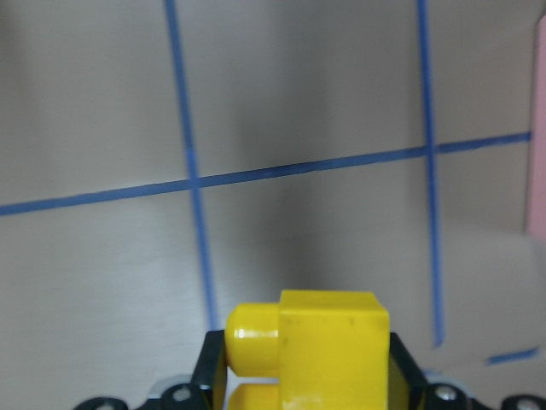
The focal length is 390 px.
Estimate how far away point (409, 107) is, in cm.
39.6
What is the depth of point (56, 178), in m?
0.37
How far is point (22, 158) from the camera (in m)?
0.37
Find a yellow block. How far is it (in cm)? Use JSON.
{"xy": [327, 346], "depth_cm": 13.9}
